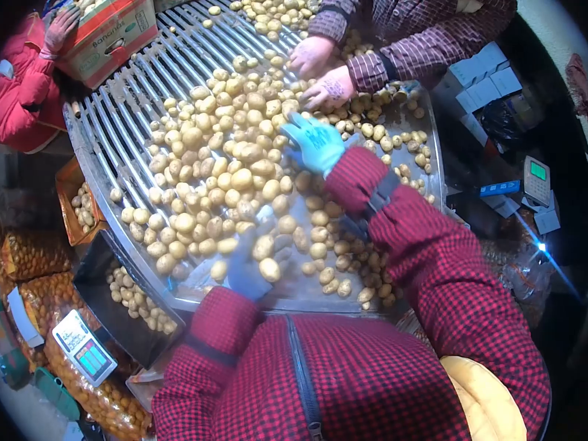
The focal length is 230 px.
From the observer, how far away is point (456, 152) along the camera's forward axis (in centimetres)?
140.2

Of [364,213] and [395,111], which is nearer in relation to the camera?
[364,213]

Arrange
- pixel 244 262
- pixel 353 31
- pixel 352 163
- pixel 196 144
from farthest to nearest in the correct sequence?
pixel 353 31 > pixel 196 144 > pixel 244 262 > pixel 352 163

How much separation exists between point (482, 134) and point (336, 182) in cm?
187.6

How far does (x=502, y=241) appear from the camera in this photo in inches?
45.90

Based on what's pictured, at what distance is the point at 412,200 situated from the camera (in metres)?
0.293

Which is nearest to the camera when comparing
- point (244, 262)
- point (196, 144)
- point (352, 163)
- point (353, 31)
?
point (352, 163)

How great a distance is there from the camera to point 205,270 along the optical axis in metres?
0.484

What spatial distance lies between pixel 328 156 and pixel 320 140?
31 mm

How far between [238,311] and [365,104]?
0.587 meters

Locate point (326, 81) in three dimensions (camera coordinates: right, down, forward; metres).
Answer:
(0.073, -0.320, 0.447)

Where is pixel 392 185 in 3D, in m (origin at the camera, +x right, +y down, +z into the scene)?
(0.150, -0.055, 0.320)

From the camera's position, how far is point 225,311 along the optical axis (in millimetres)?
331

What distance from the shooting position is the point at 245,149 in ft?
1.443

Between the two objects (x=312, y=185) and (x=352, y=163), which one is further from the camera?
(x=312, y=185)

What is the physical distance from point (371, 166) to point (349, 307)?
0.350 m

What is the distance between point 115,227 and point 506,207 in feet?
7.460

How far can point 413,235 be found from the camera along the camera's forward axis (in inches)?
10.60

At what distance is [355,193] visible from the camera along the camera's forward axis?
32.6 centimetres

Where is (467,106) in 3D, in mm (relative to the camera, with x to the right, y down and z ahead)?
(1576, -1063, 1402)

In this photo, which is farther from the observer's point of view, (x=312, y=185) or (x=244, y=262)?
(x=312, y=185)

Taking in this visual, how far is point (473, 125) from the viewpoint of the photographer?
1324 millimetres

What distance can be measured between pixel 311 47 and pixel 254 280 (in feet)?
1.799
